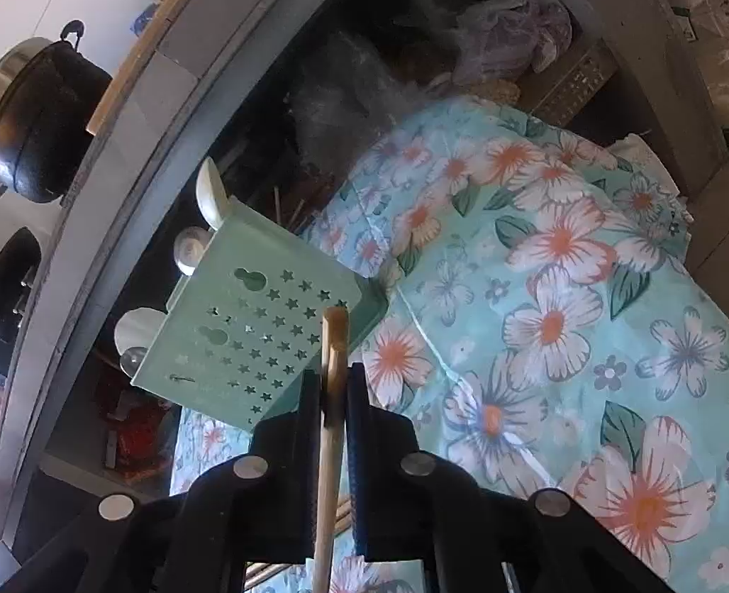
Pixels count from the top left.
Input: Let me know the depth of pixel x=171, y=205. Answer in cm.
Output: 49.1
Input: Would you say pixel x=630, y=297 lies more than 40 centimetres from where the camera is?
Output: no
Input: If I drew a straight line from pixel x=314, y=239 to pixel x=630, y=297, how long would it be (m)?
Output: 0.390
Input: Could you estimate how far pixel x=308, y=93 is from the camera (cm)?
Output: 59.8
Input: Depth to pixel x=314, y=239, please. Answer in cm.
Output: 52.5
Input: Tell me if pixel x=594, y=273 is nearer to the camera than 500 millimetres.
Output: yes
